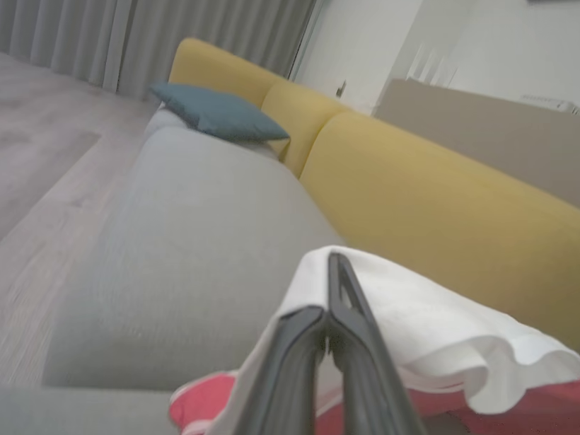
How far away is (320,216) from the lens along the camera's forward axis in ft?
3.474

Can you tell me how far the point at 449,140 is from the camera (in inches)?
46.76

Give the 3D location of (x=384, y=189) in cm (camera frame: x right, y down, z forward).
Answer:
(25.7, -7.5, 92.5)

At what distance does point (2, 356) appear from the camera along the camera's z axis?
0.676 metres

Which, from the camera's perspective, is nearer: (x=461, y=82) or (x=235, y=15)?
(x=461, y=82)

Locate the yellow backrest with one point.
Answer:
(451, 227)

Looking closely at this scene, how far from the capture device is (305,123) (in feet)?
5.298

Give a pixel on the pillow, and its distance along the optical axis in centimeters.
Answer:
(218, 114), 147.1 centimeters

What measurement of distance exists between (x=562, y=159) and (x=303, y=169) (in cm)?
97.4

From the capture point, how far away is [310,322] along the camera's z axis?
7.7cm

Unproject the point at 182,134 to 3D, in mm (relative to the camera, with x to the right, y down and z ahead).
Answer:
(-370, -288, 1261)

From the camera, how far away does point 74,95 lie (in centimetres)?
253.1

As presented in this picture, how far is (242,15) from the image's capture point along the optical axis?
124.40 inches

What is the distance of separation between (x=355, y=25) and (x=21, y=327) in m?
2.286

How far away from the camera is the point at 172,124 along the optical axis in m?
1.437

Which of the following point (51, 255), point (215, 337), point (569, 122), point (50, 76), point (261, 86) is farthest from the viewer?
point (50, 76)

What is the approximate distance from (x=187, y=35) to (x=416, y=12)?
7.280ft

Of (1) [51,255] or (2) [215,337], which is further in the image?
(1) [51,255]

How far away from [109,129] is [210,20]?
157.6 cm
